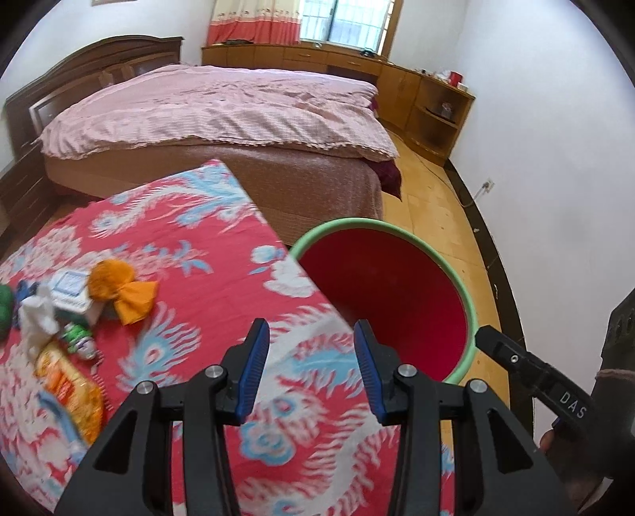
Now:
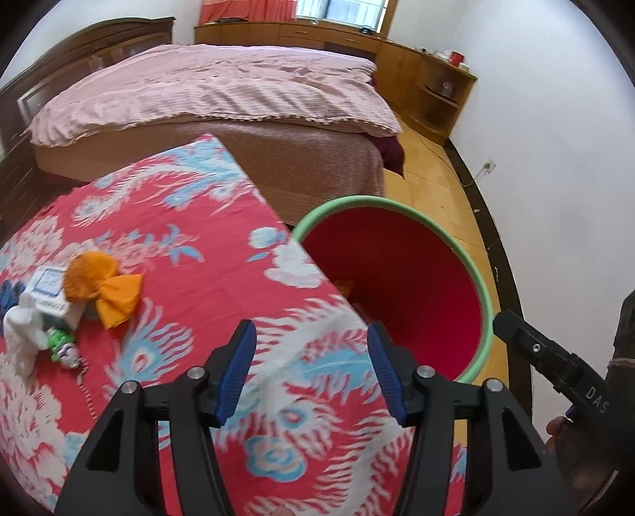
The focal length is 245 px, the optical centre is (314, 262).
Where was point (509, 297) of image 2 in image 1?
[509, 315]
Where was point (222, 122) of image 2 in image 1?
[228, 146]
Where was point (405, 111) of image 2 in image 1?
[406, 133]
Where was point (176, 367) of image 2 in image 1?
[185, 360]
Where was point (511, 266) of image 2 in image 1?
[509, 284]
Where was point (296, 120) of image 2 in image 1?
[298, 145]
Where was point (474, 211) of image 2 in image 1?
[474, 231]
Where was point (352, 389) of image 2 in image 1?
[337, 384]
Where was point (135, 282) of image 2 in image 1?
[151, 287]
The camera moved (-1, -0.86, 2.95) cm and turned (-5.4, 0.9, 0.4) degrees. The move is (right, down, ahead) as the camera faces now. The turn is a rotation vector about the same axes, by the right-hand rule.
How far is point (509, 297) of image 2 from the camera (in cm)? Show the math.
Same point in image 1: (509, 315)
Lens distortion: too large to triangulate
Depth ≈ 87.7 cm
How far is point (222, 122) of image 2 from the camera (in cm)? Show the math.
Same point in image 1: (228, 146)
Lens distortion: too large to triangulate
Depth ≈ 54.7 cm
